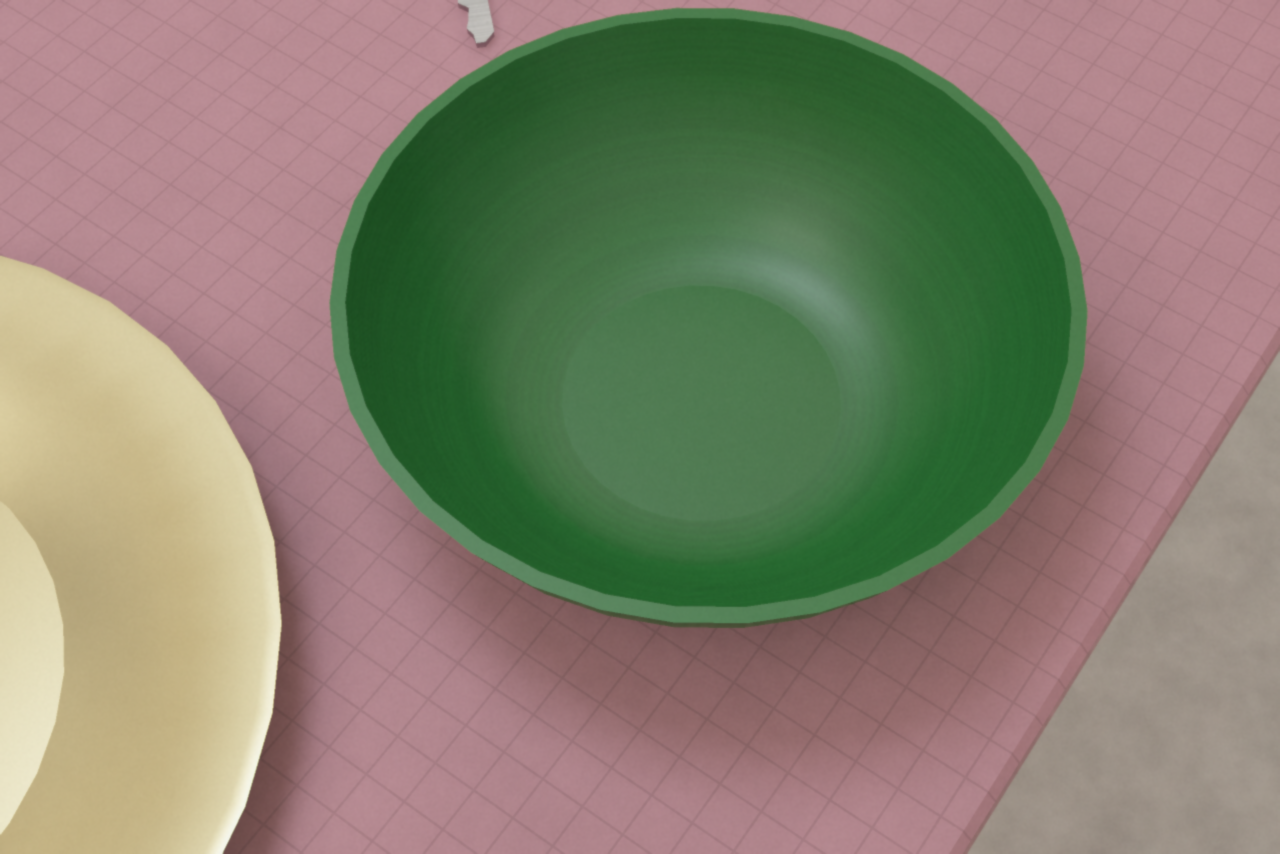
nearer the camera? the spot at x=928, y=513 or the spot at x=825, y=10 -> The spot at x=928, y=513
Less than 53 cm from the camera: is that where the bowl at x=708, y=316 is? -> Yes
What's the straight distance from the spot at x=1221, y=586 over to the bowl at x=708, y=316? -> 107.6 cm
How far from the camera would you say the spot at x=866, y=530 is? -> 33.7 cm
The spot at x=786, y=78 nearer to the lens than the spot at x=1221, y=586? -> Yes
More than 21 cm between the camera and the spot at x=861, y=262? -> Yes
